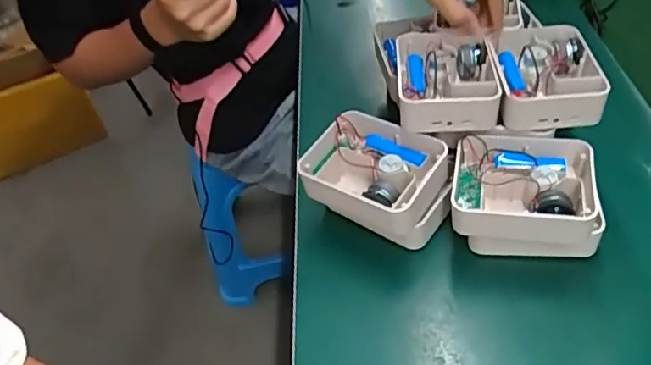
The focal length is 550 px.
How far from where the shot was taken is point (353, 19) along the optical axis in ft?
3.286

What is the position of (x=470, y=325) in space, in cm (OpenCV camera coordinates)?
(13.3, 13.2, 49.4)

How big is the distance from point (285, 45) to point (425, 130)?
1.828ft

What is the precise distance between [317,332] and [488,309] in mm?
162

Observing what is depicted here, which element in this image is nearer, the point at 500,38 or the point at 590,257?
the point at 590,257

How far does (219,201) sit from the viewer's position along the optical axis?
1150 millimetres

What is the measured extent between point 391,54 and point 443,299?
329 millimetres

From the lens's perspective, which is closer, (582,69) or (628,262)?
(628,262)

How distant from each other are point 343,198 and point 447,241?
118 mm

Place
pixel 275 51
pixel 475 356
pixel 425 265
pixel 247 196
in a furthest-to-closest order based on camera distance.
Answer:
1. pixel 247 196
2. pixel 275 51
3. pixel 425 265
4. pixel 475 356

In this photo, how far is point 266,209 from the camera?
61.66 inches

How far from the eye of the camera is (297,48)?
3.343ft

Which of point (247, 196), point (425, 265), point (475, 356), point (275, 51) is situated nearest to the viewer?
point (475, 356)

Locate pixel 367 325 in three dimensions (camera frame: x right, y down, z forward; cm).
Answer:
(4.0, 13.3, 50.9)

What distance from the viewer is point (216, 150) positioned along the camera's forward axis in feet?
3.424

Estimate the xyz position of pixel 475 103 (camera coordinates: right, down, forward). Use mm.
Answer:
(144, -75, 512)

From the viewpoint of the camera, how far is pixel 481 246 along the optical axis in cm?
53.1

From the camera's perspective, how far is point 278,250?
1.602 m

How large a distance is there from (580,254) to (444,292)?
5.49 inches

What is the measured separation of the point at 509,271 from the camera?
0.527 m

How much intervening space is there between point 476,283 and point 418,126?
16.4 cm

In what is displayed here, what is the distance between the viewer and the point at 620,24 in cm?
81.5

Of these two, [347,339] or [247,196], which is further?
[247,196]
